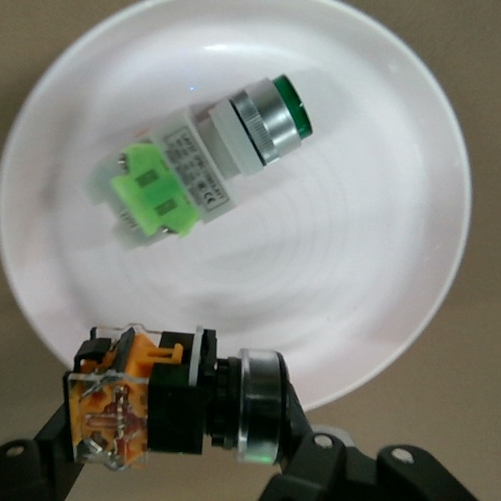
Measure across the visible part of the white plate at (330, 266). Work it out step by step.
Actual size ≈ 17.6 cm
Opposite edges: (6, 147), (466, 231)
Apparent size = √((466 - 6)² + (231 - 147)²) = 468 px
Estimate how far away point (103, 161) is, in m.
0.14
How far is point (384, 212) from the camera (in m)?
0.17
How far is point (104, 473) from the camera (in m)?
0.24
